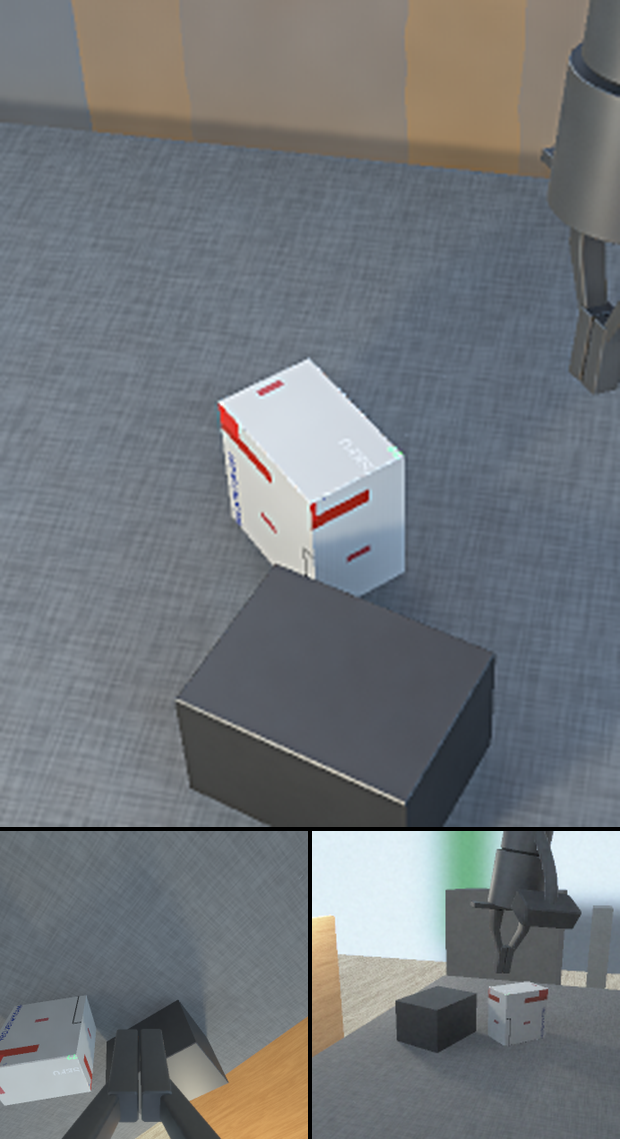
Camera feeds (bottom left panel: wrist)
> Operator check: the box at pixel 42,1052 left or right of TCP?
Left
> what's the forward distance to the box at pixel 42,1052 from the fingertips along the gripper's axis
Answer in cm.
~7.0 cm
